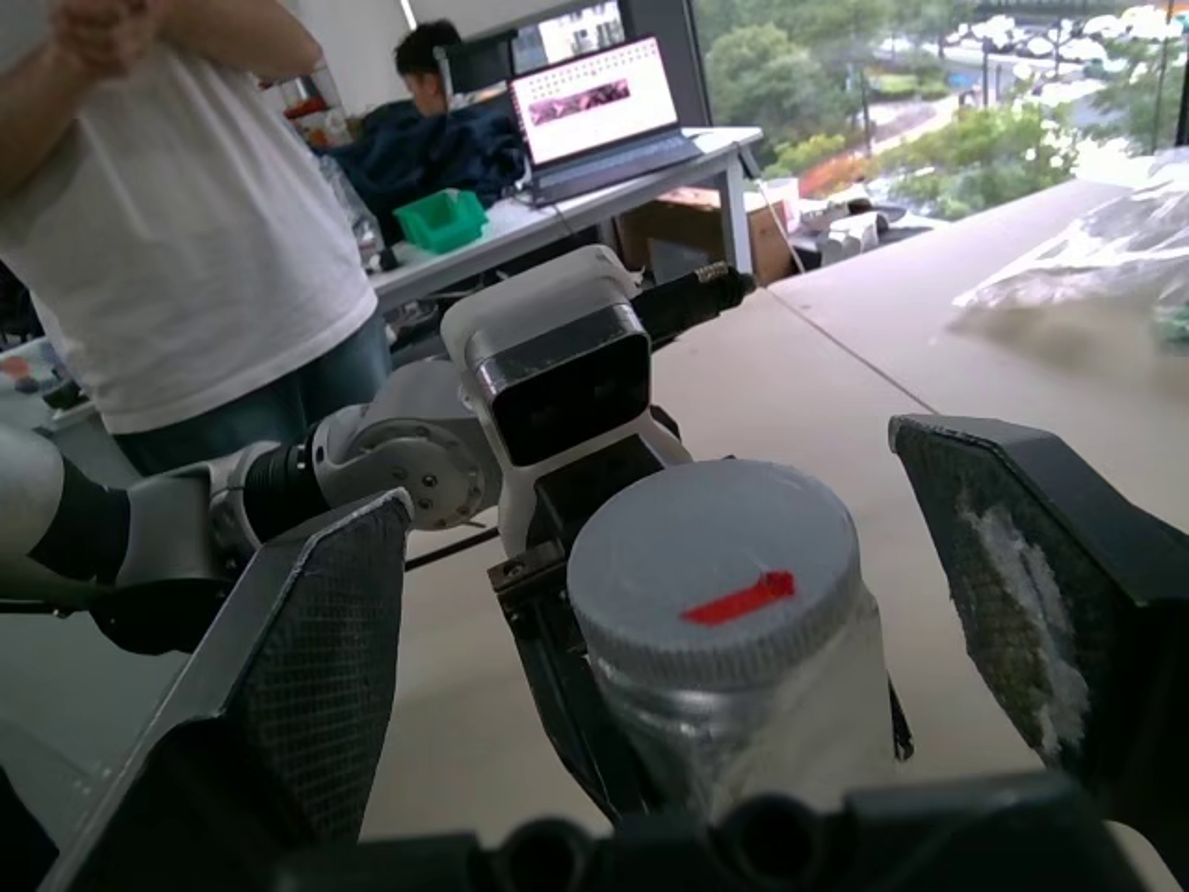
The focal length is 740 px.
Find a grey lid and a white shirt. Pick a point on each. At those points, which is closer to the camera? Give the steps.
Grey lid: at (682, 565), depth: about 9.9 cm
White shirt: at (179, 240), depth: about 82.7 cm
Compare the depths: 9.9 < 82.7
Closer: grey lid
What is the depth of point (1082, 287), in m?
0.514
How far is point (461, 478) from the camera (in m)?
0.281
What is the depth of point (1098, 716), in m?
0.063
